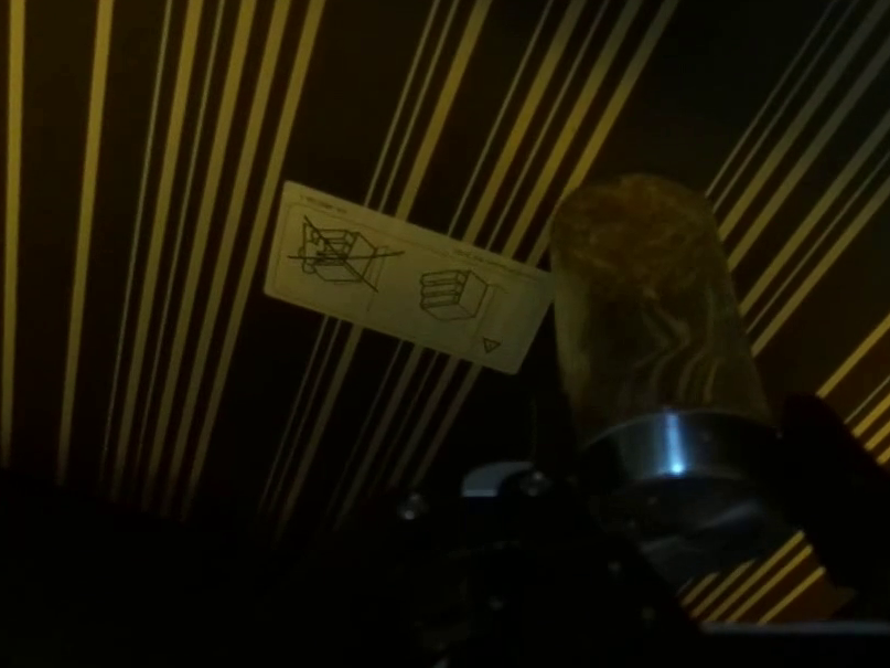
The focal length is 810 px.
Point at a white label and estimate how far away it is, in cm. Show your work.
Position in the image: (410, 277)
Opposite edges: (273, 237), (539, 326)
Apparent span = √((539 - 273)² + (326 - 237)²) = 280 px
Actual span ≈ 10.0 cm
Distance = focal length × actual span / apparent span = 810 × 10.0 / 280 = 28.9 cm
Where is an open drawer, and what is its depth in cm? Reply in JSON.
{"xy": [143, 244], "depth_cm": 29.0}
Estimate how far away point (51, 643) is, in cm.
32.6
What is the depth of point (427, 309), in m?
0.302
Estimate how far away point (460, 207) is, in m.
0.272
